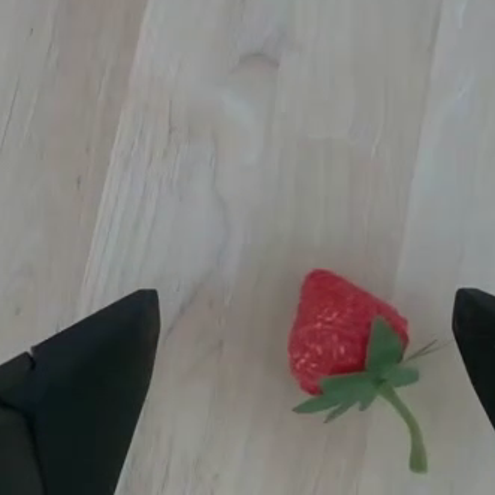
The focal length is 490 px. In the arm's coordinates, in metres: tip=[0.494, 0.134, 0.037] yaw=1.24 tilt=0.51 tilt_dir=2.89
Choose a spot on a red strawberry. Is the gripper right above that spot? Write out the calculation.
Red strawberry: at (341, 335)
Where the gripper would land: (308, 313)
Error right in the image ≈ 0.009 m
Error up in the image ≈ -0.005 m
Image right, in the arm's axes = (cos(yaw), sin(yaw)) = (cos(1.24), sin(1.24)) = (0.325, 0.946)
Image up, in the arm's axes = (-sin(yaw), cos(yaw)) = (-0.946, 0.325)
Move = error right × image right + error up × image up = 0.009 × (0.325, 0.946) + (-0.005) × (-0.946, 0.325) = (0.008, 0.007) m
New position = tip + move = (0.494, 0.134) + (0.008, 0.007) = (0.502, 0.141) m
Length of the move = √(0.008² + 0.007²) = 0.011 m
Lined up (within 0.02 m)? 0.011 < 0.02, so yes
